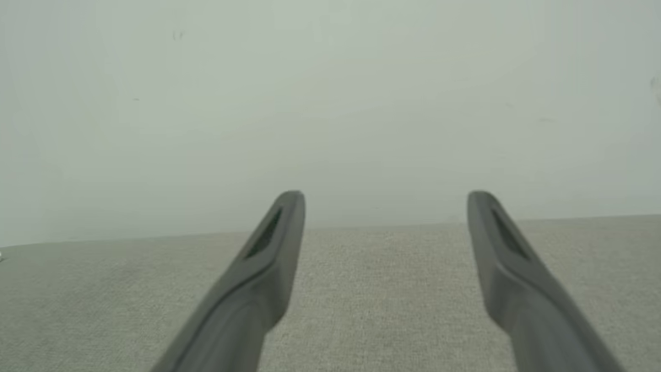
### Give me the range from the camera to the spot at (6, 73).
0.761 m

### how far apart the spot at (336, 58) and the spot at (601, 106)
0.397 m

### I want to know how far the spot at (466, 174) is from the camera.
0.637 m

